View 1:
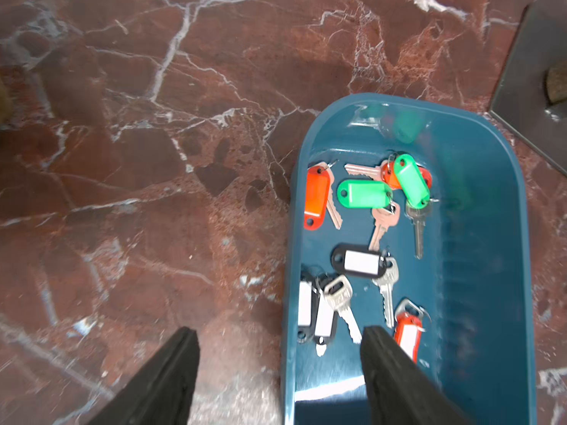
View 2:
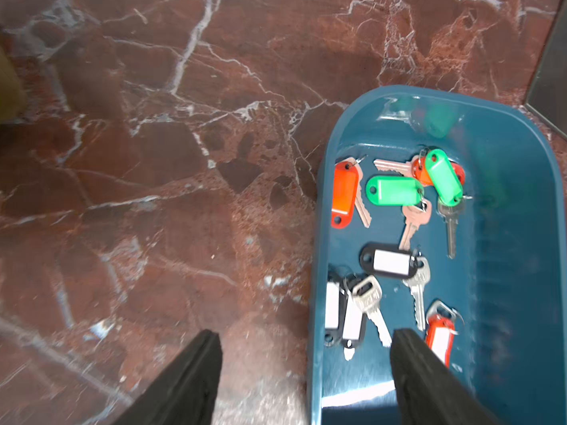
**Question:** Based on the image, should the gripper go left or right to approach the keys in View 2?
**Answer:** Right.

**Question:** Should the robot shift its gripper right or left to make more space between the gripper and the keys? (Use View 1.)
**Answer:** Left.

